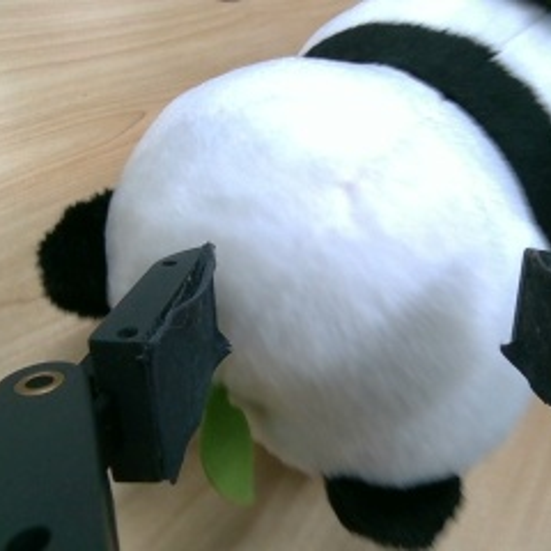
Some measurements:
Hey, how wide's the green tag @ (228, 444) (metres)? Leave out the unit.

0.014

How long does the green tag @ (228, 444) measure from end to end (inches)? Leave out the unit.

1.0

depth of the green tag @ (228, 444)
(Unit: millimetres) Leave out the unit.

128

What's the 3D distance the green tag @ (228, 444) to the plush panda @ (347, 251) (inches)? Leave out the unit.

2.3

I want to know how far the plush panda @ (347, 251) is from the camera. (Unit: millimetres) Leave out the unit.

123

